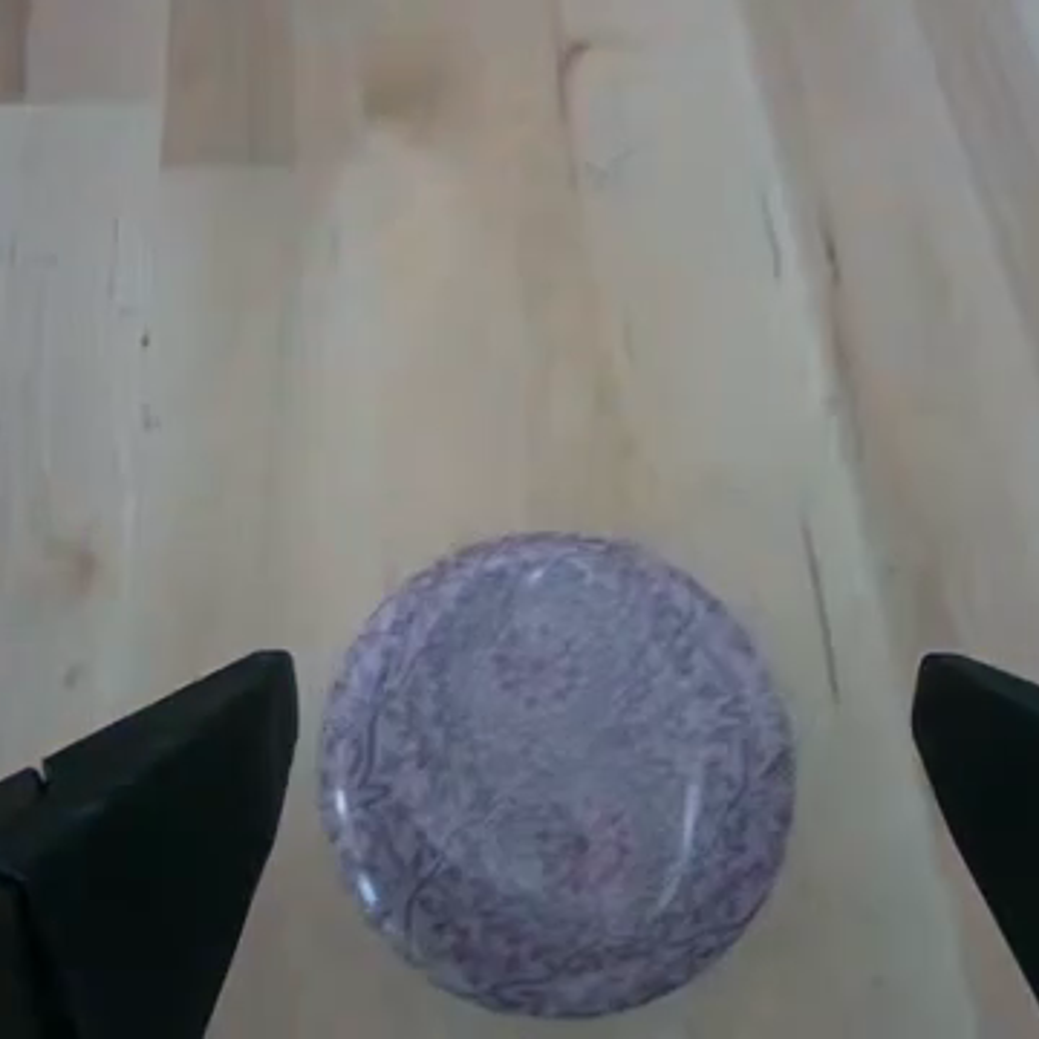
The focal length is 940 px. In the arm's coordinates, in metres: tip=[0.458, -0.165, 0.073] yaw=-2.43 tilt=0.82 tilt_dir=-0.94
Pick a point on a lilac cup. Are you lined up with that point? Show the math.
Lilac cup: pixel (558, 766)
Spot straight below the gripper: (601, 716)
Gap right in the image ≈ -0.006 m
Gap up in the image ≈ -0.007 m
Image right, in the arm's axes = (cos(yaw), sin(yaw)) = (cos(-2.43), sin(-2.43)) = (-0.757, -0.653)
Image up, in the arm's axes = (-sin(yaw), cos(yaw)) = (0.653, -0.757)
Move = gap right * image right + gap up * image up = -0.006 * (-0.757, -0.653) + (-0.007) * (0.653, -0.757) = (0.000, 0.009) m
New position = tip + move = (0.458, -0.165) + (0.000, 0.009) = (0.458, -0.156) m
Distance to move = sqrt(0.000^2 + 0.009^2) = 0.009 m
Lined up (within 0.02 m)? 0.009 < 0.02, so yes
